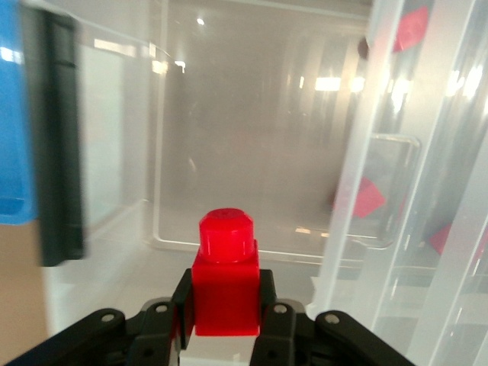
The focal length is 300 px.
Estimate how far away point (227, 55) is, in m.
0.34
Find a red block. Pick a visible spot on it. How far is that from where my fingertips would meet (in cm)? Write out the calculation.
Where the fingertips would meet: pixel (227, 298), depth ≈ 16.4 cm
Red block: pixel (226, 264), depth ≈ 13.8 cm
Forward = object depth - fingertip depth = 13.8 - 16.4 = -2.6 cm
Right of the fingertips ≈ 0.1 cm
Down from the fingertips ≈ -2.5 cm
Straight-line distance = sqrt(forward^2 + right^2 + down^2) = sqrt((-2.6)^2 + 0.1^2 + (-2.5)^2) = 3.6 cm
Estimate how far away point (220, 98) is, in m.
0.36
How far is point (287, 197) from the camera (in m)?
0.40
